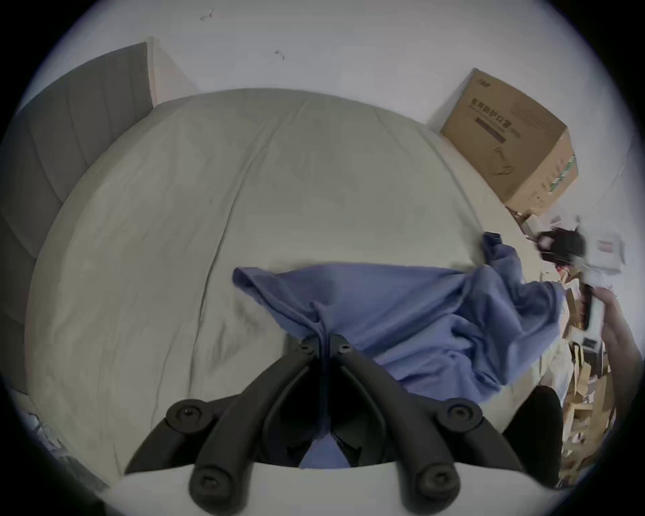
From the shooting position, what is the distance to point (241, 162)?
0.876 feet

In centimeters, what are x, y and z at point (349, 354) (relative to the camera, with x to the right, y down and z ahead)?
(1.3, 4.5, 8.3)

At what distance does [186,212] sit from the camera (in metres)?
0.200

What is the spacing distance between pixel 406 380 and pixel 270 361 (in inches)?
5.23

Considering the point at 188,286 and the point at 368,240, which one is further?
the point at 368,240

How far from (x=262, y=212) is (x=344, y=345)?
0.187 m

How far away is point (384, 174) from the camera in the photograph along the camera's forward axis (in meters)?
0.332

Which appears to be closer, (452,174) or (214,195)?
(214,195)

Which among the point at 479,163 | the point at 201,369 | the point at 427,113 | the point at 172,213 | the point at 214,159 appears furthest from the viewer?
the point at 427,113

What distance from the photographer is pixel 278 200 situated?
9.40 inches

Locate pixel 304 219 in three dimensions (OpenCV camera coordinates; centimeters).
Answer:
(-2.3, -4.8, 23.1)

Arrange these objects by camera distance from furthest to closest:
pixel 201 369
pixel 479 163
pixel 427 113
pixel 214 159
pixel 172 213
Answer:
pixel 427 113 > pixel 479 163 > pixel 214 159 > pixel 172 213 > pixel 201 369

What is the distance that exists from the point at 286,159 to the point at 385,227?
7.79 inches

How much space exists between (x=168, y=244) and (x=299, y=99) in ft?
2.109

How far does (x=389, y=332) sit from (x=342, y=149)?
34.6cm

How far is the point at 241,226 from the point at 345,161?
0.229 m

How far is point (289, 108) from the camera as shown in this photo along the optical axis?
441mm

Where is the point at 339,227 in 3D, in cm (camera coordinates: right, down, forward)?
(2.1, -3.9, 23.6)

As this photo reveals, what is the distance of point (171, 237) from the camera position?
17.9 cm

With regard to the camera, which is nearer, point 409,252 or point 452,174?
point 409,252

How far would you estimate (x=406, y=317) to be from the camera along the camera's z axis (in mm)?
171

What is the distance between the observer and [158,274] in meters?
0.155

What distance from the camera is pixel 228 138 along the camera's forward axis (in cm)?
30.1
